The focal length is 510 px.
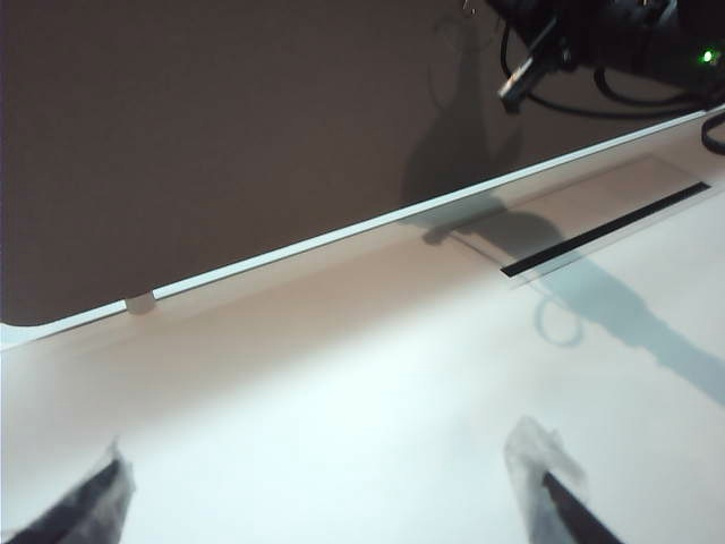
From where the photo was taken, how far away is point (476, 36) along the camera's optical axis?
472 millimetres

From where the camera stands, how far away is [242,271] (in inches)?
19.78

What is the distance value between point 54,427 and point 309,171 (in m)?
0.277

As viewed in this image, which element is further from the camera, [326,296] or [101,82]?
[326,296]

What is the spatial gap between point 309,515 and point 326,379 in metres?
0.107

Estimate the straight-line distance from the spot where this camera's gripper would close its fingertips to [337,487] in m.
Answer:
0.268

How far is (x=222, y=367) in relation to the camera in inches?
16.20

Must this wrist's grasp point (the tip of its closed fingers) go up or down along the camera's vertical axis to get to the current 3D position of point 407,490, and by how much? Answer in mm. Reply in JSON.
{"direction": "down", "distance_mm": 106}

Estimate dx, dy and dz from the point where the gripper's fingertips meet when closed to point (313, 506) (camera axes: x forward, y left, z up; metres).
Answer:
(0.236, 0.028, -0.111)

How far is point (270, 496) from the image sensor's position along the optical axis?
334mm

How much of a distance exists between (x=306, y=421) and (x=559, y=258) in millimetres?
322

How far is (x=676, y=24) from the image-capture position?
12.24 inches

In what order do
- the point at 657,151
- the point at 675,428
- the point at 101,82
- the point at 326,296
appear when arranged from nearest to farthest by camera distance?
1. the point at 101,82
2. the point at 675,428
3. the point at 326,296
4. the point at 657,151

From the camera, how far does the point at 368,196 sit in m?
0.518

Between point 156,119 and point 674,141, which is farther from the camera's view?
point 674,141

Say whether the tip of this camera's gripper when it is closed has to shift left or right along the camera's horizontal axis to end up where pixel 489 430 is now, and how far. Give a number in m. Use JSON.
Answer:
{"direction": "right", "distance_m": 0.096}

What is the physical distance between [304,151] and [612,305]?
32.2 cm

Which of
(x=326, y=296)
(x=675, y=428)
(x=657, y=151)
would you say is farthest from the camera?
(x=657, y=151)

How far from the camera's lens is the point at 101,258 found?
398mm

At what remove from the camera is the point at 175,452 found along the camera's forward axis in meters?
0.354

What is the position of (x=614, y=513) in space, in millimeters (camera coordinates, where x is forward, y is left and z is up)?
(337, -158, -157)

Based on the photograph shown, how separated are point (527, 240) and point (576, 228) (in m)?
0.068

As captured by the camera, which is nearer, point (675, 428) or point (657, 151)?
point (675, 428)

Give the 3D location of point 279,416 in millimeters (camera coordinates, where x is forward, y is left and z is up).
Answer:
(380, 69, -106)

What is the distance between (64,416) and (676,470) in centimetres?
43.7

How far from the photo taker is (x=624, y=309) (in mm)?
490

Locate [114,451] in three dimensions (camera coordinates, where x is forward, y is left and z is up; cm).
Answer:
(35.2, 17.5, -12.1)
